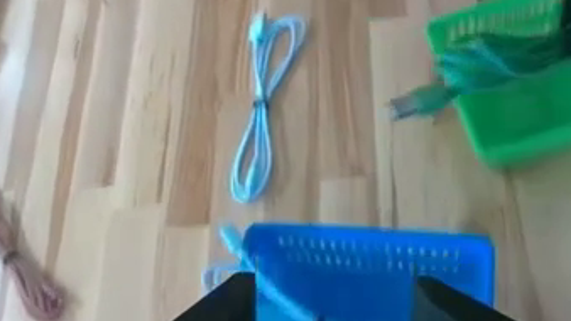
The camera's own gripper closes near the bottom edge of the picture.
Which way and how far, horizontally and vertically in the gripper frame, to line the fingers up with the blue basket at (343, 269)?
Right: 2.9 cm; down: 11.2 cm.
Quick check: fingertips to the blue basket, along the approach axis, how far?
~25.3 cm.
